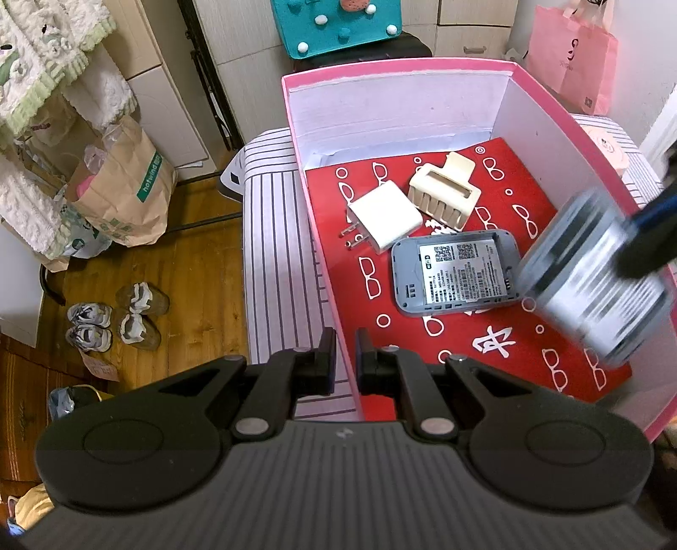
point (105, 446) camera range (centimeters): 4.1
point (521, 393) → point (136, 108) length (centimeters): 120.3
closer one (point (521, 393), point (136, 108)): point (521, 393)
depth at point (389, 234) (centimeters): 22.6
measured depth of point (323, 207) (centimeters): 25.3
